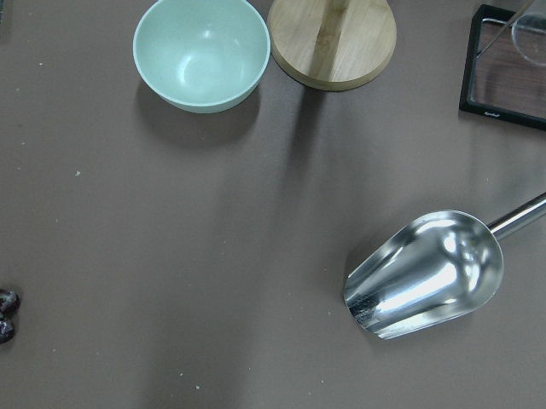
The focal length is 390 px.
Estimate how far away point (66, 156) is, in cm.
41.6
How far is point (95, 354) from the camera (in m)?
0.373
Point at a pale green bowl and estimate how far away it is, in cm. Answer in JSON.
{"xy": [201, 50], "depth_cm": 43.6}
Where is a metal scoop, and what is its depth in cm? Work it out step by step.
Position in the image: (438, 268)
Endpoints: (433, 212), (467, 312)
Size in the image = sqrt((467 - 433)^2 + (312 - 212)^2) = 106 px
Actual size: about 9.7 cm
Depth = focal length * actual size / size in the image = 390 * 9.7 / 106 = 35.7 cm
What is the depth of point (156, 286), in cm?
38.9
